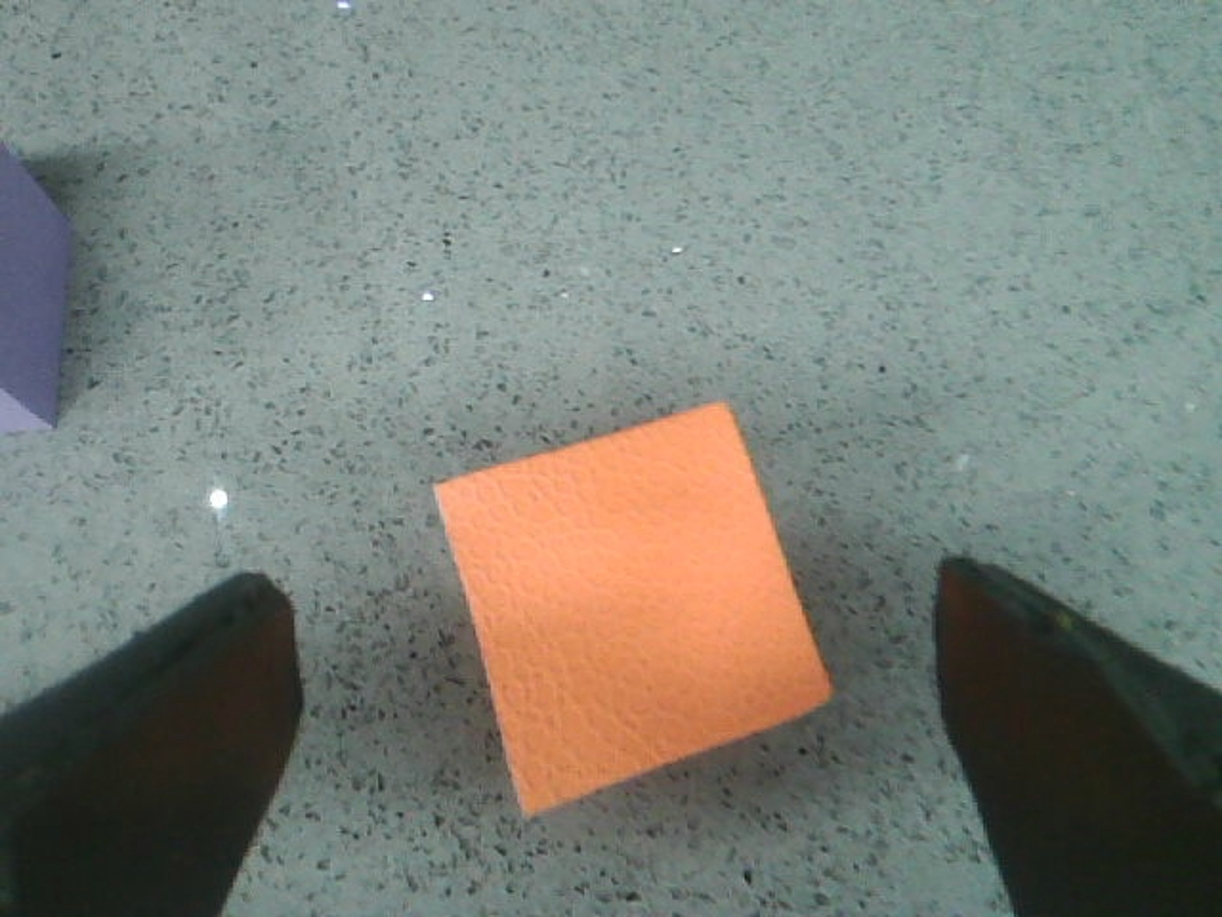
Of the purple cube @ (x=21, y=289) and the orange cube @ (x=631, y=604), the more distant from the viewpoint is the purple cube.
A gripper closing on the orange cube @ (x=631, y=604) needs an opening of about 5.7 centimeters.
